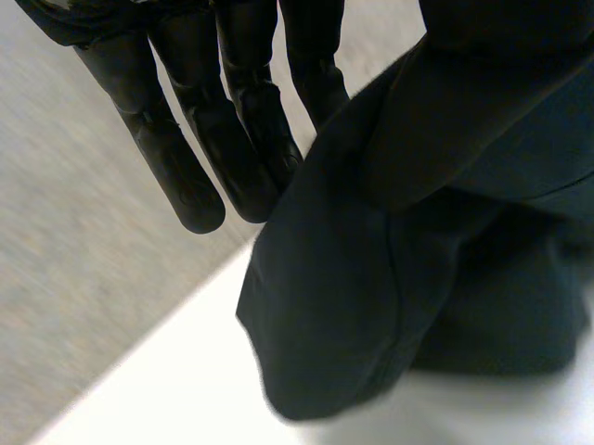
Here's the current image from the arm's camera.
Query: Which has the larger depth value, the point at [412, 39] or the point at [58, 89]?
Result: point at [412, 39]
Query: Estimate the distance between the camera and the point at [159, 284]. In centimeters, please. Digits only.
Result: 58.2
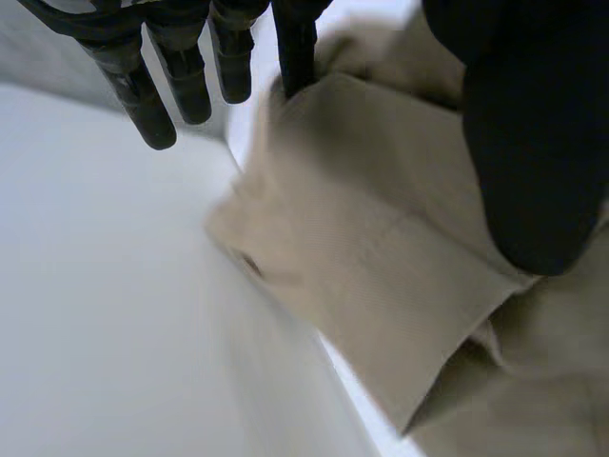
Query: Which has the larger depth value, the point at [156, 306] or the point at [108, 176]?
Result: point at [108, 176]
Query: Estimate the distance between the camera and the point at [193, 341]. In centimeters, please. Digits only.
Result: 34.8
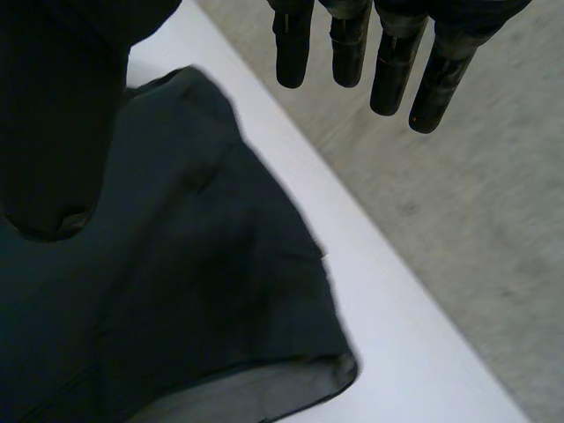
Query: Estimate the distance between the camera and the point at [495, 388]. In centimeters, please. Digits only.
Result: 57.9
